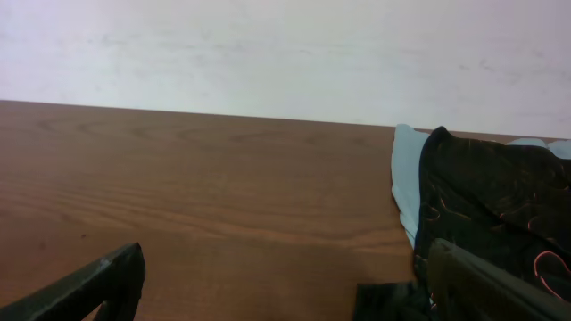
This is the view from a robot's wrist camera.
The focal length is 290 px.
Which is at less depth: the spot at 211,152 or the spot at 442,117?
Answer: The spot at 211,152
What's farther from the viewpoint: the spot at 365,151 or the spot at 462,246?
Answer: The spot at 365,151
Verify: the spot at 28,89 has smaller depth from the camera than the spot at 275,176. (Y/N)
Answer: N
